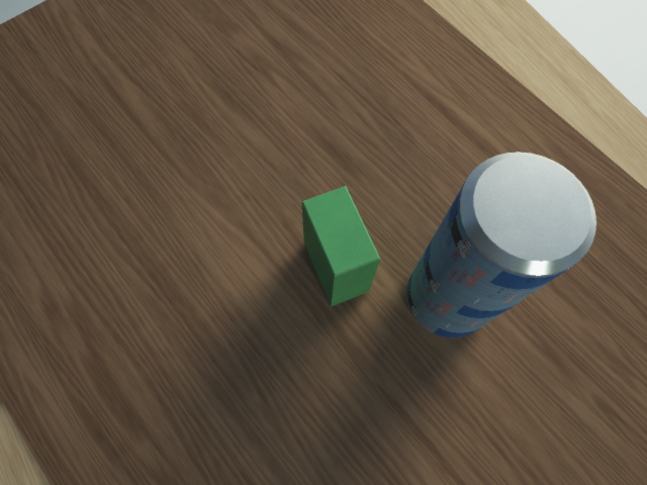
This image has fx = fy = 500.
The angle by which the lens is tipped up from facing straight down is 21°.
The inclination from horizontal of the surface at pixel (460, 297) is 90°.
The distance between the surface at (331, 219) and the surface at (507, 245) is 0.103 m.
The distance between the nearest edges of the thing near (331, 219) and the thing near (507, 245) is 0.023 m.
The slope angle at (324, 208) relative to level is 0°.
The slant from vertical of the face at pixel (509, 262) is 44°.
